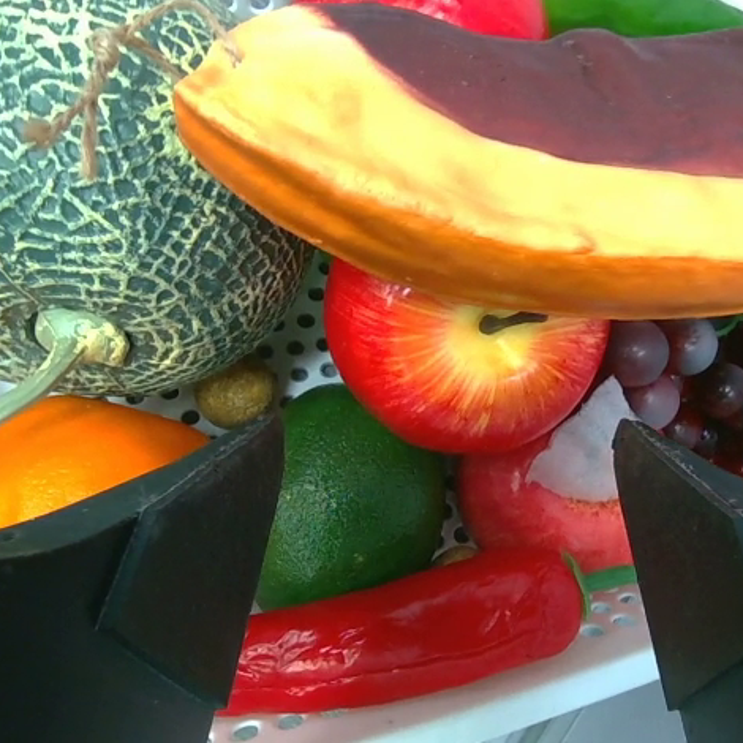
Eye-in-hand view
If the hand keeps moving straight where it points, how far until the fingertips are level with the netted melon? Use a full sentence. The gripper's remaining advance to be level with the netted melon is 2.6 centimeters.
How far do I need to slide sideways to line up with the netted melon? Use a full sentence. The left-right offset of the netted melon with respect to the end effector is 6.7 centimeters to the left.
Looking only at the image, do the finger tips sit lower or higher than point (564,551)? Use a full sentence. In the image, the finger tips appear higher than point (564,551).
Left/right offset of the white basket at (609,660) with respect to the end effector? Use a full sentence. Taken left-right from the claw, the white basket is located 4.6 centimeters to the right.
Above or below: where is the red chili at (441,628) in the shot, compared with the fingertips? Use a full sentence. In the shot, the red chili at (441,628) is below the fingertips.
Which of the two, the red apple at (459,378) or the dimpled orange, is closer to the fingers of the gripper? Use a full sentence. From the fingertips, the nearer of the red apple at (459,378) and the dimpled orange is the red apple.
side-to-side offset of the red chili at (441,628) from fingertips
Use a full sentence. With respect to the gripper tips, the lateral displacement of the red chili at (441,628) is 0.1 centimeters to the left.
